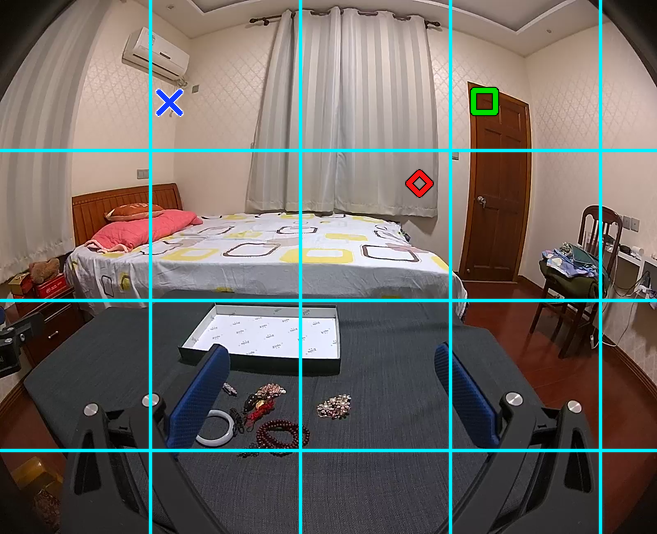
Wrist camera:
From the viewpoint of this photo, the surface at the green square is 1.69 m away.
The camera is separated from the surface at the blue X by 1.68 m.
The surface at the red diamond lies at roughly 1.98 m from the camera.
